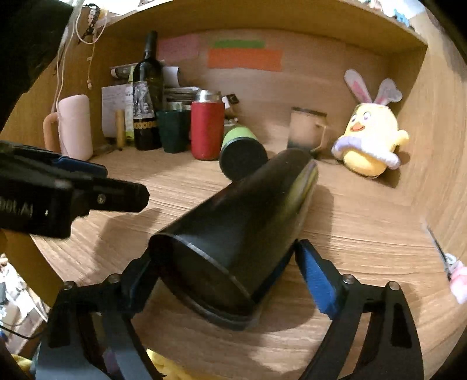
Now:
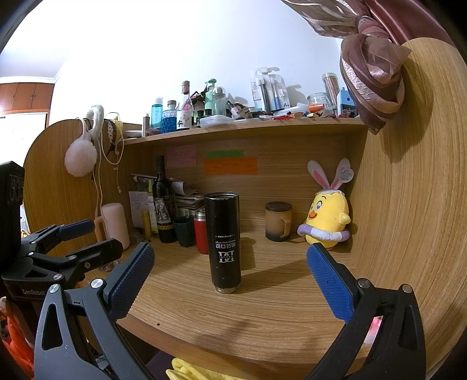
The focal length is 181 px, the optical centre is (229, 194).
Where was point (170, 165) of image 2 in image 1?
[162, 60]
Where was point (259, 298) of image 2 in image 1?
[321, 231]
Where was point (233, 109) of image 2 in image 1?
out of view
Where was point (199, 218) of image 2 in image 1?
[201, 99]
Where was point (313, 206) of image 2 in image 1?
[357, 117]
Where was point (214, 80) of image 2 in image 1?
out of view
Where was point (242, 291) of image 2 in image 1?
hidden
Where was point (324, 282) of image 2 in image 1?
on the gripper
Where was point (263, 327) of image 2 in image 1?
hidden
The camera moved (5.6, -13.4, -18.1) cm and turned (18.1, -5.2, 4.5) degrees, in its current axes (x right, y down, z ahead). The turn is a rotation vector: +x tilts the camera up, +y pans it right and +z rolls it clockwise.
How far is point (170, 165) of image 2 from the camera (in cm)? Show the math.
Match in image 1: (162, 60)
Lens distortion: too large to triangulate
Depth by eye ≈ 75.1 cm
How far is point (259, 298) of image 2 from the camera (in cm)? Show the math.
Match in image 1: (321, 231)
Lens distortion: too large to triangulate
Depth by eye ≈ 32.2 cm
